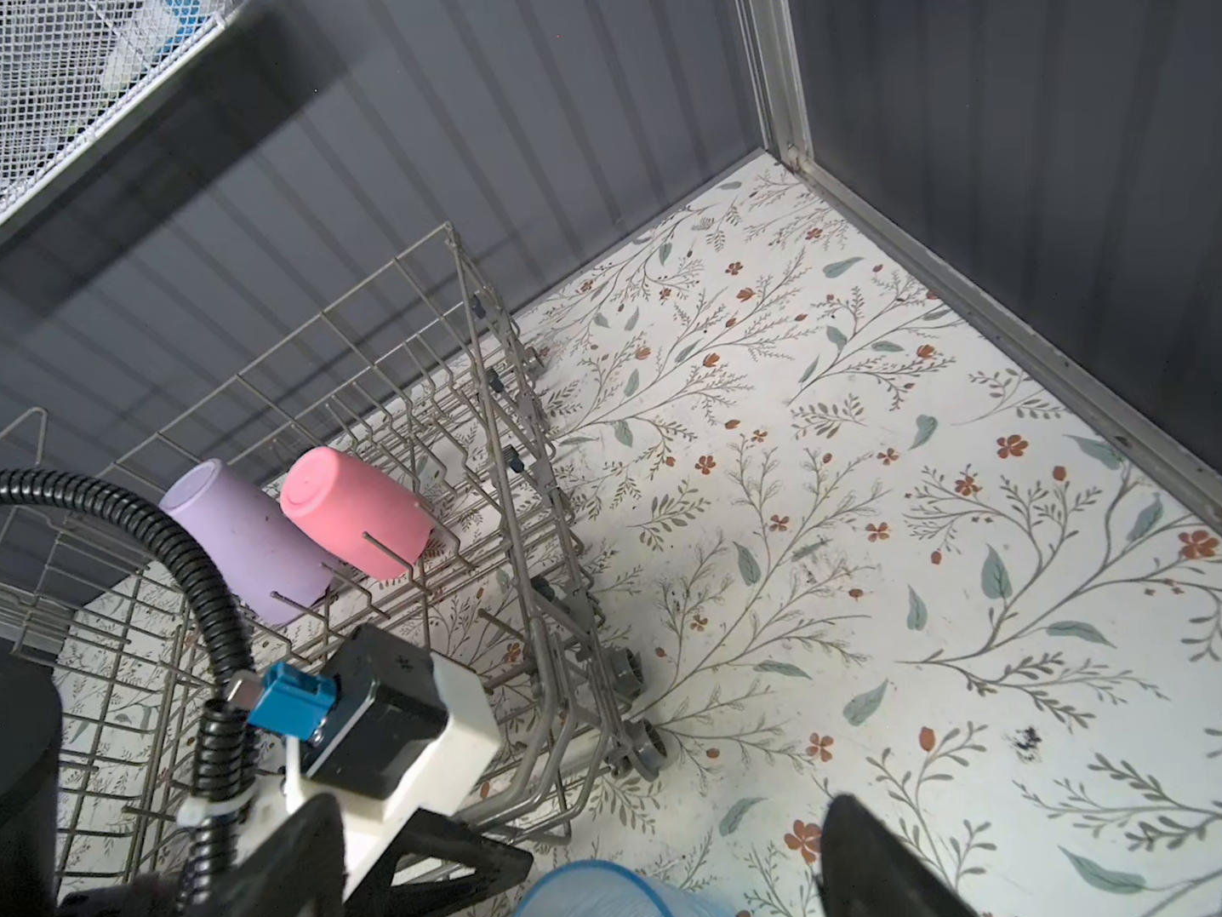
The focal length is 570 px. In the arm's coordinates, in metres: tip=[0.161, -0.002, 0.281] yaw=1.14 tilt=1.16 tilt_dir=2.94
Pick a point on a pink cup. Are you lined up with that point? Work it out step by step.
Pink cup: pixel (342, 498)
Going straight down, the gripper lands at: (817, 907)
Offset right in the image ~ -0.269 m
Offset up in the image ~ 0.243 m
Image right, in the arm's axes = (cos(yaw), sin(yaw)) = (cos(1.14), sin(1.14)) = (0.418, 0.909)
Image up, in the arm's axes = (-sin(yaw), cos(yaw)) = (-0.909, 0.418)
Move = offset right * image right + offset up * image up = -0.269 * (0.418, 0.909) + 0.243 * (-0.909, 0.418) = (-0.333, -0.143) m
Goal = tip + move = (0.161, -0.002) + (-0.333, -0.143) = (-0.172, -0.145) m
Distance to move = sqrt((-0.333)**2 + (-0.143)**2) = 0.362 m
Lined up (within 0.02 m)? 0.362 >= 0.02, so no
